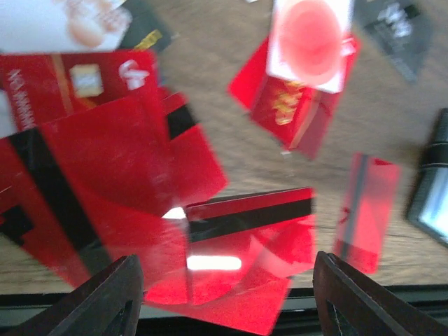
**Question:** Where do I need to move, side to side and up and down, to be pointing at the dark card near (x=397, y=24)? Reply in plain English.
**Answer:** Translate 12.2 cm right and 8.5 cm up.

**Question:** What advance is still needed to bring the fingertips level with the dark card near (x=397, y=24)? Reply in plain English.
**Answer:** About 14.9 cm.

